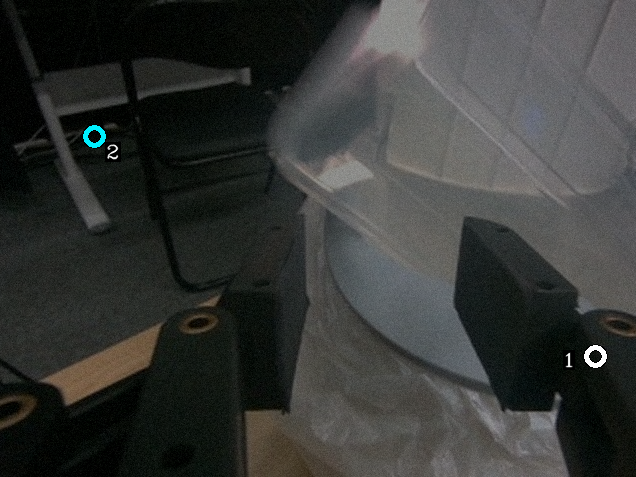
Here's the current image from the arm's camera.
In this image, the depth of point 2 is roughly 1901 millimetres.
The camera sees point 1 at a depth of 62 millimetres.
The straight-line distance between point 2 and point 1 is 2141 millimetres.
